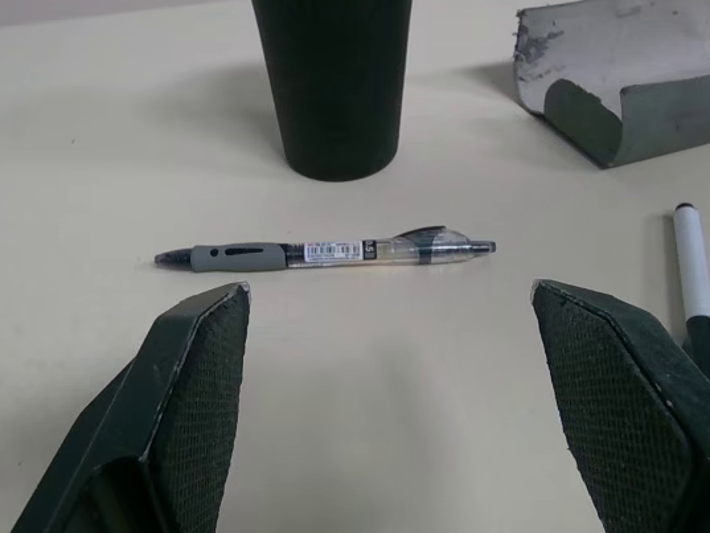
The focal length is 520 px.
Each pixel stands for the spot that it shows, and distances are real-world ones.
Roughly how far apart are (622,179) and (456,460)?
173 millimetres

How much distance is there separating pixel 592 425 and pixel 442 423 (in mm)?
82

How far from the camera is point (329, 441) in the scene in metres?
0.15

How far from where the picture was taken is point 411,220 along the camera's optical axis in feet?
0.77

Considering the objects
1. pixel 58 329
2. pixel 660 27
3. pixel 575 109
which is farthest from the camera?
pixel 660 27

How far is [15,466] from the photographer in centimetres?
15.6

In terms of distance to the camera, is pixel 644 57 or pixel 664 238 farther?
pixel 644 57

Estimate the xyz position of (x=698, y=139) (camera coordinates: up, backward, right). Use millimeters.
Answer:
(65, -266, 176)

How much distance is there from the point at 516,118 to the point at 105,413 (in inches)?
11.10

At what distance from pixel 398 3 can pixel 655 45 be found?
8.51 inches

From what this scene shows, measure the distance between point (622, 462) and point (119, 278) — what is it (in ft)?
0.64

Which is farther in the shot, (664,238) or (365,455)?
(664,238)

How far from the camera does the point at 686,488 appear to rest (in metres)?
0.06

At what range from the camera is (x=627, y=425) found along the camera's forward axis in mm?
70

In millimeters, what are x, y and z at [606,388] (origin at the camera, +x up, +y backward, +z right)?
(-18, -76, 36)

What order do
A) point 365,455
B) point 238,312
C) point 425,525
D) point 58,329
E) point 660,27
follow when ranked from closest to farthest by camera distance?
point 238,312 < point 425,525 < point 365,455 < point 58,329 < point 660,27

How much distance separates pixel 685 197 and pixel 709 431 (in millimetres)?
215

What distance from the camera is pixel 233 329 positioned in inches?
3.69

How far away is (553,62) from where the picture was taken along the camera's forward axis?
12.69 inches

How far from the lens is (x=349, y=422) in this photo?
158 mm

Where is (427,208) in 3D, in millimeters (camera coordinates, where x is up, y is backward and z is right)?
(27, -241, 34)

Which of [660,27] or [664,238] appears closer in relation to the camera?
[664,238]

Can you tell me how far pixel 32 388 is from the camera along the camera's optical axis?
17.6 cm
